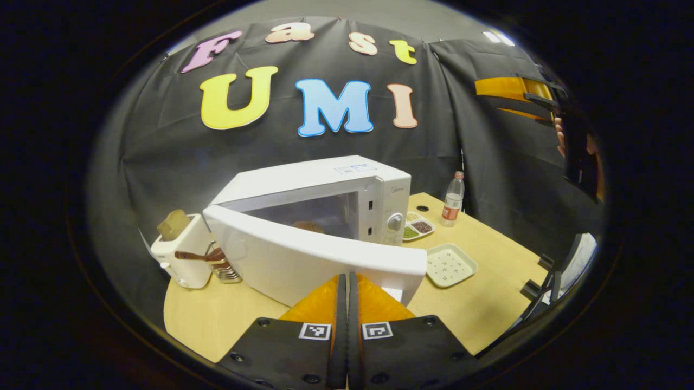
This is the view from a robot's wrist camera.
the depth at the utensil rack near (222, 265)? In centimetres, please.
32.9 centimetres.
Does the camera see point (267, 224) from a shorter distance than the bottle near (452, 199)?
Yep.
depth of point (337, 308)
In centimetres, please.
8.7 centimetres.
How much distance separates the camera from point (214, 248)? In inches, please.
13.8 inches.
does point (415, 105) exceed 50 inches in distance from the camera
Nope.
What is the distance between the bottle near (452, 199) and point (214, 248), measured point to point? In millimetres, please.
765 millimetres.
